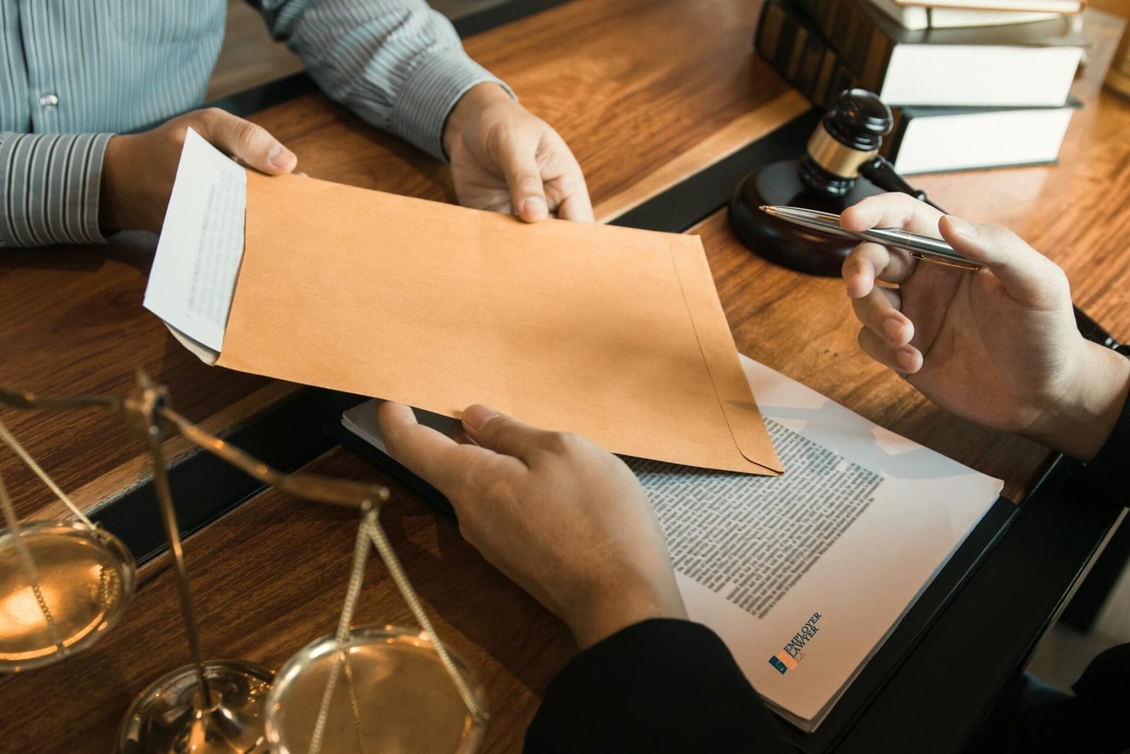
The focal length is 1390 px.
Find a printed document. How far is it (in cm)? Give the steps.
Pixel: (804, 542)
Edges: (342, 420), (943, 564)
Size in pixels = sqrt((943 - 342)**2 + (564 - 420)**2) = 618 px
Real size ~ 27.7 cm
Depth = focal length * real size / size in pixels = 1390 * 27.7 / 618 = 62.3 cm
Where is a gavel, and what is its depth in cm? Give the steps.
Pixel: (832, 191)
Edges: (754, 171), (1123, 347)
Size in pixels = sqrt((1123 - 754)**2 + (347 - 171)**2) = 409 px
Real size ~ 23.3 cm
Depth = focal length * real size / size in pixels = 1390 * 23.3 / 409 = 79.2 cm
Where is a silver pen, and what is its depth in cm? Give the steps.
Pixel: (876, 234)
Edges: (760, 207), (980, 266)
Size in pixels = sqrt((980 - 760)**2 + (266 - 207)**2) = 228 px
Real size ~ 11.3 cm
Depth = focal length * real size / size in pixels = 1390 * 11.3 / 228 = 68.9 cm
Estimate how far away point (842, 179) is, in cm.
79.6
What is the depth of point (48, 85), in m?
0.842
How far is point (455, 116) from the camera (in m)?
0.832
